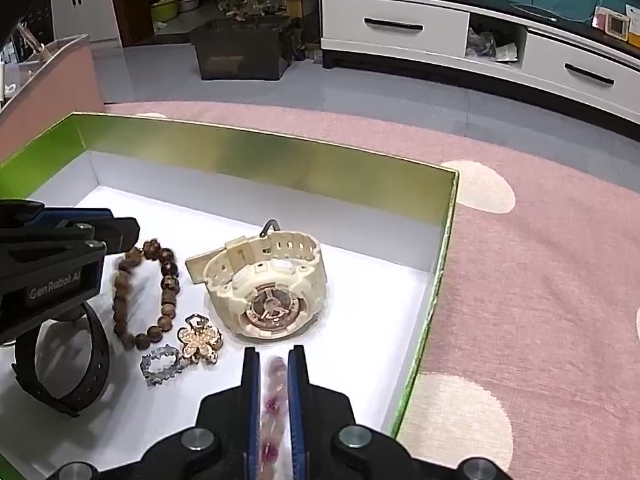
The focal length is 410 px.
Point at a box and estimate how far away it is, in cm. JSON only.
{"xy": [200, 186], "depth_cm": 26.4}
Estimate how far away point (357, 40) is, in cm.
147.3
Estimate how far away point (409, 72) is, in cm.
150.9
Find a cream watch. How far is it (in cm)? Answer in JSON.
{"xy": [265, 281], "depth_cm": 18.3}
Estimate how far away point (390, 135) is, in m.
0.333
